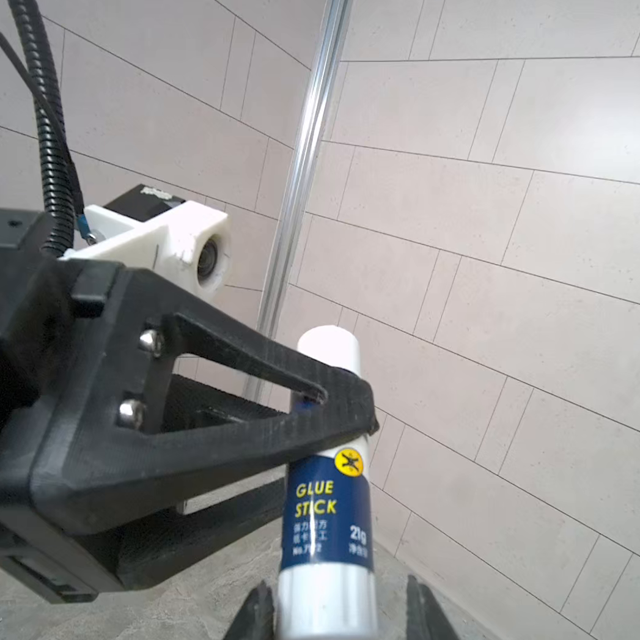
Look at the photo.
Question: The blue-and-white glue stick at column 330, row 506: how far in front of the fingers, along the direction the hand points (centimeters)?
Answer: 2.1 centimeters.

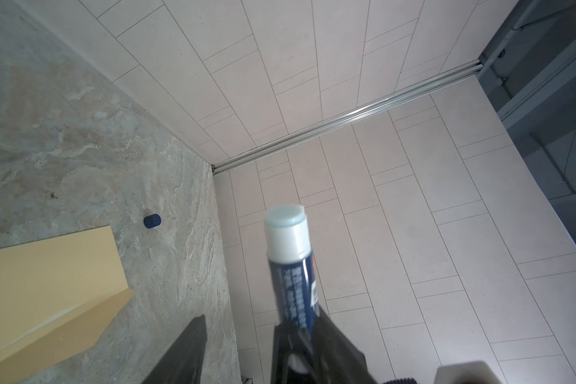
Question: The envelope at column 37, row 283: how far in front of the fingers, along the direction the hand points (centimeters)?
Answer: 14.4 centimeters.

